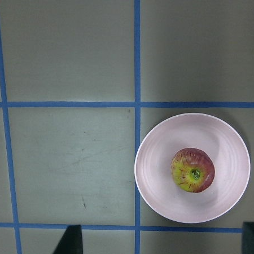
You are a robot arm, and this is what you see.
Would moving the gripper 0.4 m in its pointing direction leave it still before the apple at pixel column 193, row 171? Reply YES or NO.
NO.
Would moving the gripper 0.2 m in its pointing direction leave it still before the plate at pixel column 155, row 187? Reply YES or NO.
YES.
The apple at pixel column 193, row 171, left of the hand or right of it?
Right.
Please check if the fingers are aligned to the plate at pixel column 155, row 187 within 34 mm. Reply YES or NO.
NO.
